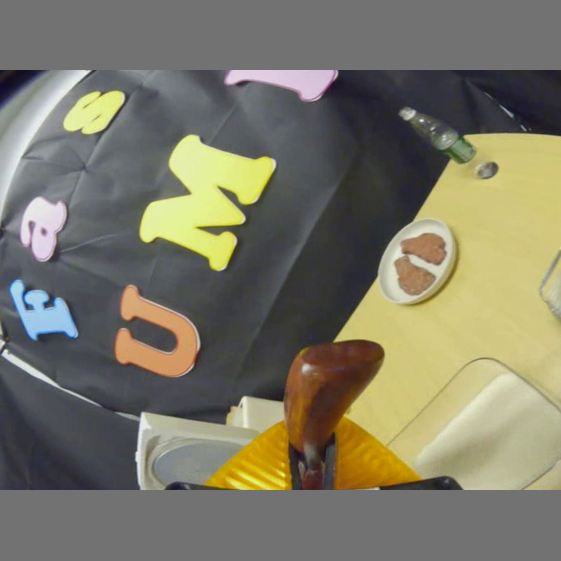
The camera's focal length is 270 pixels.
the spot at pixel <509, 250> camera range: 314 mm.
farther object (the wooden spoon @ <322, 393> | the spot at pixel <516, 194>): The spot at pixel <516, 194>.
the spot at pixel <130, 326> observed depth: 791 mm.
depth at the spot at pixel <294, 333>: 808 mm.
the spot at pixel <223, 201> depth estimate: 696 mm.
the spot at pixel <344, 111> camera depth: 582 mm.
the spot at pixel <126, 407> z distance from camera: 764 mm.
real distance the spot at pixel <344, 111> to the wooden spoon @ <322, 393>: 779 mm.
